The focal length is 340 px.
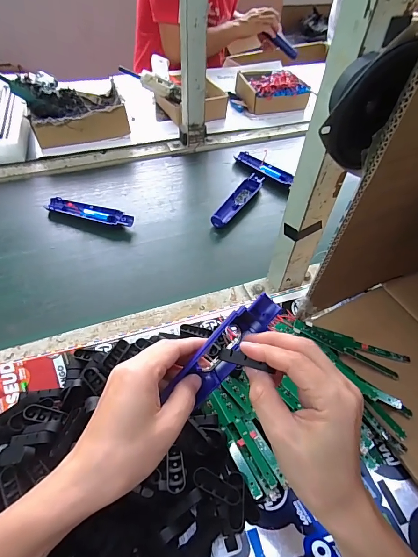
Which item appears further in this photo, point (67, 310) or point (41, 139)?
point (41, 139)

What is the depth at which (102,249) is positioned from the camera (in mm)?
593

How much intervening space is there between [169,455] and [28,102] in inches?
31.28

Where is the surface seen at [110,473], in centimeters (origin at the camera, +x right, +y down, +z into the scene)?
(-6.6, 13.1, 22.8)

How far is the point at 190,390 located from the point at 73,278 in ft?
1.115

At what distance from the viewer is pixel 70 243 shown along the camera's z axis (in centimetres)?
59.9

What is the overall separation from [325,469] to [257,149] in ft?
2.346

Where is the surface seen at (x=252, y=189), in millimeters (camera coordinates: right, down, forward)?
(91, -186, 706)

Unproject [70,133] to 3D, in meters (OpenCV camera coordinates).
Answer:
(-0.304, -0.319, 0.747)

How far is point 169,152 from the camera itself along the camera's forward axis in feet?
2.613

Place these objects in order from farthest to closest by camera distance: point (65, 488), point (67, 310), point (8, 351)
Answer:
point (67, 310) > point (8, 351) > point (65, 488)

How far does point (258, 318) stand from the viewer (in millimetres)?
301

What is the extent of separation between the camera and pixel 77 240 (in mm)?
608

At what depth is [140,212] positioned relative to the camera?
0.657 metres

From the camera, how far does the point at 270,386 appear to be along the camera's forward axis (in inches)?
10.26

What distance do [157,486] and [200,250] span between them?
37.9 centimetres

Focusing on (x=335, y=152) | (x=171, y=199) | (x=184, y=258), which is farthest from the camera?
(x=171, y=199)

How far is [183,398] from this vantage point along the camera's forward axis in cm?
27.3

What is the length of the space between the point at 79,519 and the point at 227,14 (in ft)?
4.766

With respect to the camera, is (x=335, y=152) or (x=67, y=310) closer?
(x=335, y=152)

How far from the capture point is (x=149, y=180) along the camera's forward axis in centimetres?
73.1

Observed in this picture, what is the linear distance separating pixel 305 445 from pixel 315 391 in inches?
1.46
